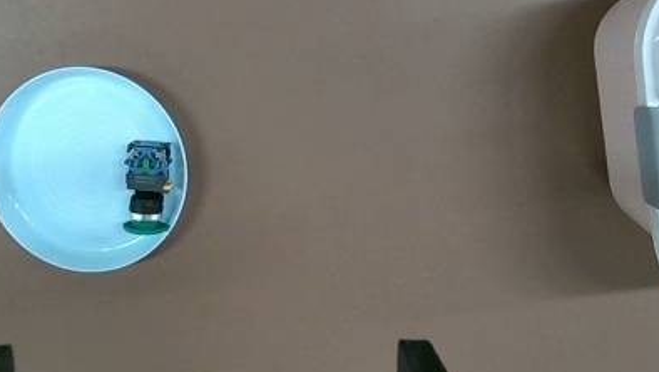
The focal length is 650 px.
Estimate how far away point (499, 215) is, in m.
0.557
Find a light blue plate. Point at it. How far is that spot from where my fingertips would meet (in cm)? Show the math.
Where the fingertips would meet: at (210, 354), depth ≈ 16.4 cm
Light blue plate: at (57, 136), depth ≈ 58.4 cm
Forward = object depth - fingertip depth = 58.4 - 16.4 = 42.0 cm
Right of the fingertips ≈ -16.4 cm
Down from the fingertips ≈ -3.8 cm
Total distance = √(forward² + right² + down²) = √(42.0² + (-16.4)² + (-3.8)²) = 45.2 cm
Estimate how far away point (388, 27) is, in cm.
54.7
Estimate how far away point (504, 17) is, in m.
0.537
